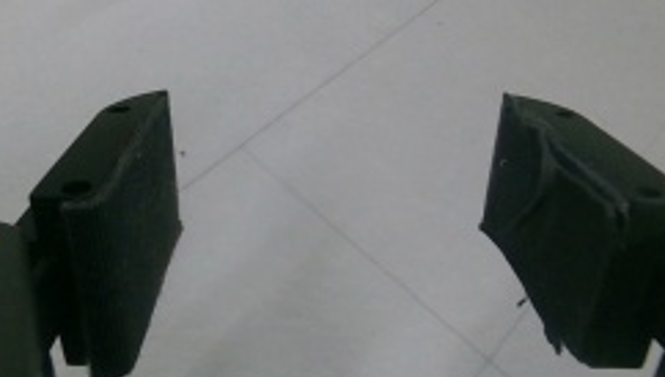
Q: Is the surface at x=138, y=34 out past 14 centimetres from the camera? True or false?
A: True.
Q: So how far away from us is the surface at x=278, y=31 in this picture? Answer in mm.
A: 210
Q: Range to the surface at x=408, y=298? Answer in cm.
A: 16.1
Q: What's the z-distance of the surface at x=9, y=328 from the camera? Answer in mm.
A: 61
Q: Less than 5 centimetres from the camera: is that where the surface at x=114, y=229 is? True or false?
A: False.
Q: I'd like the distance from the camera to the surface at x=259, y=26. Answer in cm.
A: 21.0
